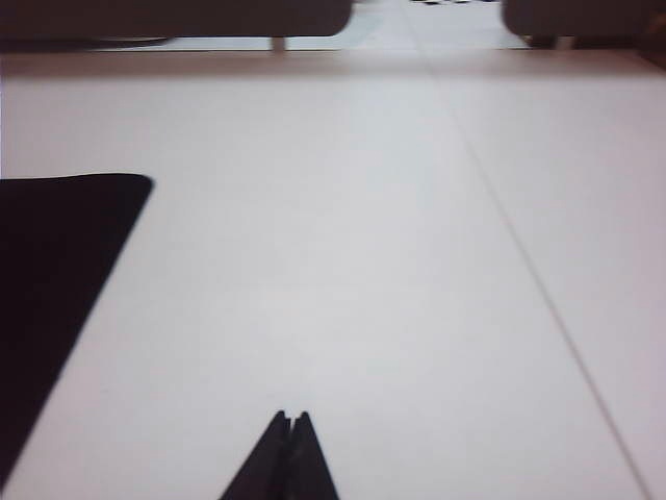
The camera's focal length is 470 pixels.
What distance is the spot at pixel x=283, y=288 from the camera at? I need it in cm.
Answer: 29.7cm
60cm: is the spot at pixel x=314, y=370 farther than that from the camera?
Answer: nope
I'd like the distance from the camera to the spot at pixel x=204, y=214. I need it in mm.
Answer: 359mm
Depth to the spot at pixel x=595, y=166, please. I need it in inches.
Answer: 16.5in
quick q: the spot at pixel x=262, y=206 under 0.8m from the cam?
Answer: yep
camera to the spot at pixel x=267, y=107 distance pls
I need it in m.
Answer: 0.515m
